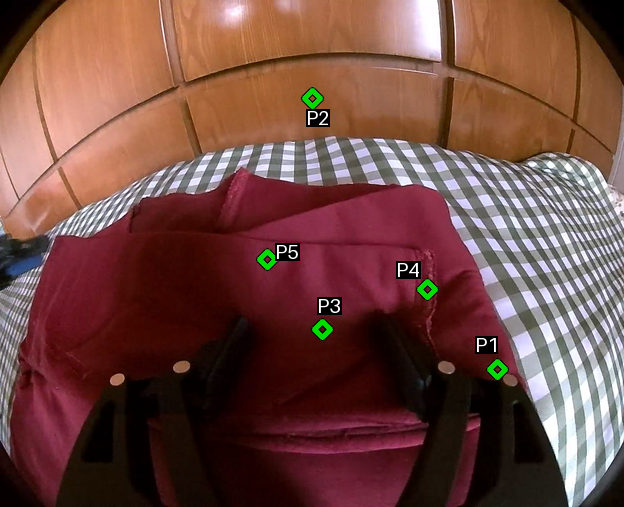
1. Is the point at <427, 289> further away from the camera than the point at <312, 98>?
No.
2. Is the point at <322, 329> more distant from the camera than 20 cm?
No.
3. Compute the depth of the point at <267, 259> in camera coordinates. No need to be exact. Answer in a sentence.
I'd estimate 13 cm.
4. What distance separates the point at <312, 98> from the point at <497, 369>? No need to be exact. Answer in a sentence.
I get 36 cm.
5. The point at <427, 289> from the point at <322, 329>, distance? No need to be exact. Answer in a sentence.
My estimate is 6 cm.
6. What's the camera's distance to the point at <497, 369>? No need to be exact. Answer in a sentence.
It's roughly 7 cm from the lens.
